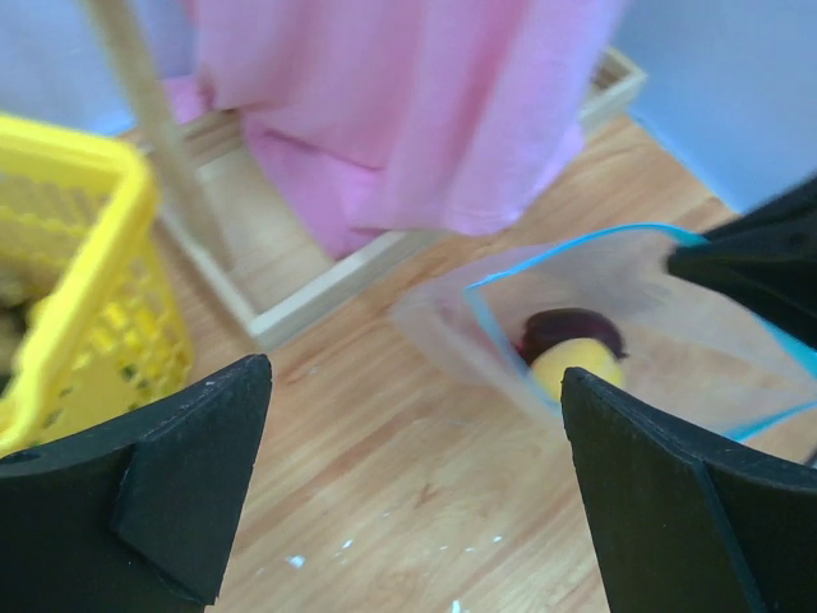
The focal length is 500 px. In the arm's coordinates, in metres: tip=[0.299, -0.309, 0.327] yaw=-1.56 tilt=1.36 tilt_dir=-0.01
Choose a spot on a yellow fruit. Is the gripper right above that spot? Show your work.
Yellow fruit: at (589, 354)
Spot straight below the gripper: (377, 502)
Error right in the picture ≈ 0.143 m
Error up in the picture ≈ 0.090 m
Picture right, in the arm's axes = (cos(yaw), sin(yaw)) = (cos(-1.56), sin(-1.56)) = (0.011, -1.000)
Picture up, in the arm's axes = (-sin(yaw), cos(yaw)) = (1.000, 0.011)
Move = error right · picture right + error up · picture up = 0.143 · (0.011, -1.000) + 0.090 · (1.000, 0.011) = (0.092, -0.142) m
New position = tip + move = (0.299, -0.309) + (0.092, -0.142) = (0.391, -0.451) m
Distance to move = √(0.092² + (-0.142)²) = 0.169 m
Lined up (within 0.02 m)? 0.169 ≥ 0.02, so no
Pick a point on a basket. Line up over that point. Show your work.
Basket: at (106, 350)
Spot straight below the gripper: (377, 502)
Error right in the picture ≈ -0.160 m
Error up in the picture ≈ 0.051 m
Picture right, in the arm's axes = (cos(yaw), sin(yaw)) = (cos(-1.56), sin(-1.56)) = (0.011, -1.000)
Picture up, in the arm's axes = (-sin(yaw), cos(yaw)) = (1.000, 0.011)
Move = error right · picture right + error up · picture up = -0.160 · (0.011, -1.000) + 0.051 · (1.000, 0.011) = (0.049, 0.161) m
New position = tip + move = (0.299, -0.309) + (0.049, 0.161) = (0.348, -0.148) m
Distance to move = √(0.049² + 0.161²) = 0.168 m
Lined up already (within 0.02 m)? 0.168 ≥ 0.02, so no
